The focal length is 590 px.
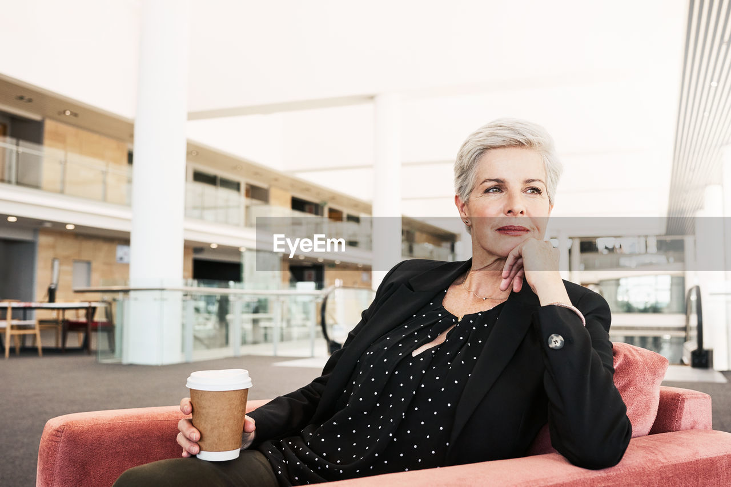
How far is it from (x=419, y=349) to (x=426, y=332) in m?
0.05

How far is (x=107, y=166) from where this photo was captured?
40.5ft

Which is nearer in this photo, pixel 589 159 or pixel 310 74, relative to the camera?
pixel 310 74

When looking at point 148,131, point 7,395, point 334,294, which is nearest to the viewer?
point 7,395

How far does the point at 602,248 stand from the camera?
38.5ft

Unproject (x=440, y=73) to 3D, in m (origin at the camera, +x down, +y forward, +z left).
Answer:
(-2.60, 8.98, -1.14)

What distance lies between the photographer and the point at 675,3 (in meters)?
6.79

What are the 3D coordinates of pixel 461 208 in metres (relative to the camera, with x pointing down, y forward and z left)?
(-0.09, 1.57, -0.26)

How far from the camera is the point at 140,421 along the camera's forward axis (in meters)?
1.36

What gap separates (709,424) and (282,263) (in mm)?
20138

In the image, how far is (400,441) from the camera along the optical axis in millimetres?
1244

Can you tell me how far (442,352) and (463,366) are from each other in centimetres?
8

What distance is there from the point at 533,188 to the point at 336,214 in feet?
66.8

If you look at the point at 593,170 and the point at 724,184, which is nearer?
the point at 724,184

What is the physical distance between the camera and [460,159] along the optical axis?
1527mm

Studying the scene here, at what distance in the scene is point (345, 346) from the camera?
1569mm

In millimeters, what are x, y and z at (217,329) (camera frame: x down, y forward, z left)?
(1127, 7727, 1935)

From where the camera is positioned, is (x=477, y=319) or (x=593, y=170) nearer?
(x=477, y=319)

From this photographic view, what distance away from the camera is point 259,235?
16531 mm

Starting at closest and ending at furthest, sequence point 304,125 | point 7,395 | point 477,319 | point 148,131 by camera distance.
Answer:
point 477,319, point 7,395, point 148,131, point 304,125

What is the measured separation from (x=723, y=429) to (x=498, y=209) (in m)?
3.24

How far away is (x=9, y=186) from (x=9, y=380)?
225 inches

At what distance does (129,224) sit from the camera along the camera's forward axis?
12.8 m
